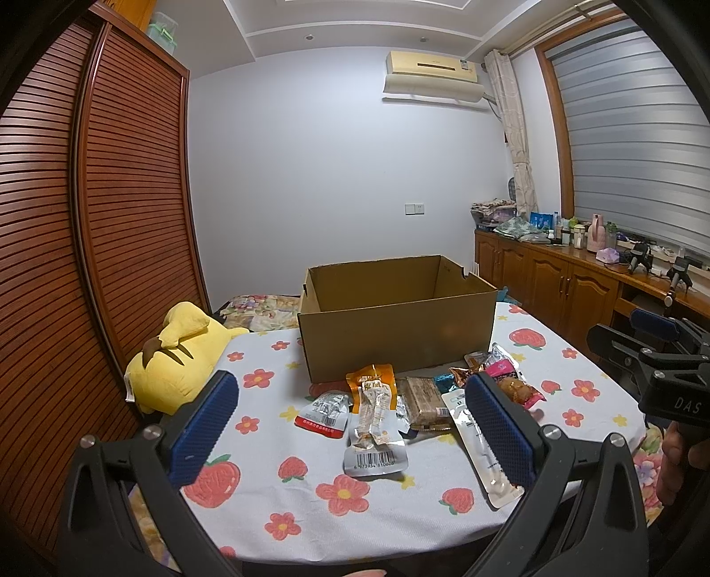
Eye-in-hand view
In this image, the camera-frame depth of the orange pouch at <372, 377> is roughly 35.2 cm.
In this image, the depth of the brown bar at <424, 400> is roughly 31.4 cm.
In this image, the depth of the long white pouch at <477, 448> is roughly 24.2 cm.
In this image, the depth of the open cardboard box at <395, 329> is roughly 37.9 cm.
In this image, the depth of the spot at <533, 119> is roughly 150.8 cm.
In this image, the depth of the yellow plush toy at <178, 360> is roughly 57.3 cm.
